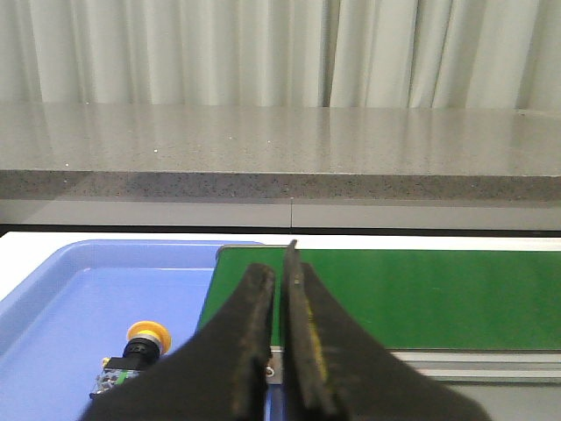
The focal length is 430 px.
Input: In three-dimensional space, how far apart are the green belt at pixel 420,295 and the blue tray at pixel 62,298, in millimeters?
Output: Just about 367 mm.
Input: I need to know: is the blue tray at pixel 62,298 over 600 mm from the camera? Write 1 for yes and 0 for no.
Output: 0
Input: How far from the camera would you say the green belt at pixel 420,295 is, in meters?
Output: It's about 0.361 m away.
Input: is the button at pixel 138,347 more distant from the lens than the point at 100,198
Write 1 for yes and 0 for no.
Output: 0
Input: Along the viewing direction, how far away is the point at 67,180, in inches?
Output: About 23.6 in.
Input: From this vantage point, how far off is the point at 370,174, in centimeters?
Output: About 60.1 cm from the camera.
